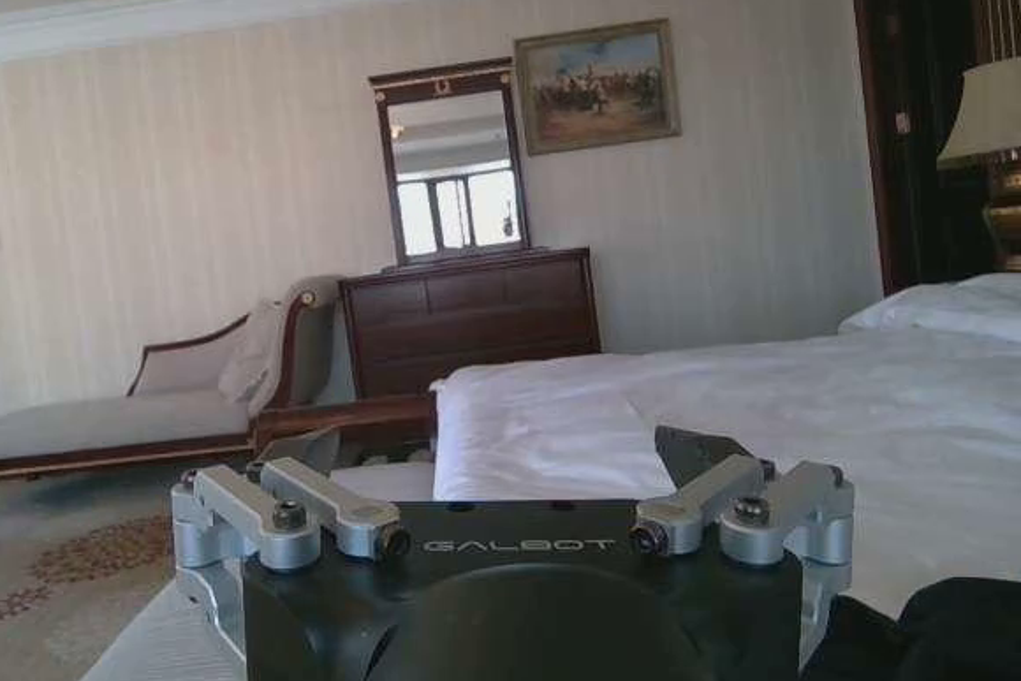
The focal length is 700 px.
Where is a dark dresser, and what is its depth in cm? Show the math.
Pixel: (425, 321)
Endpoints: (350, 338), (594, 305)
Size in the image = √((594 - 350)² + (338 - 305)²) = 246 px
Physical size ≈ 113.6 cm
Distance from the camera = focal length × physical size / size in the image = 700 × 113.6 / 246 = 323.3 cm
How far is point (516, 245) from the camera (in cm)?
362.7
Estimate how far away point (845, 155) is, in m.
3.611
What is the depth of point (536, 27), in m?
3.625
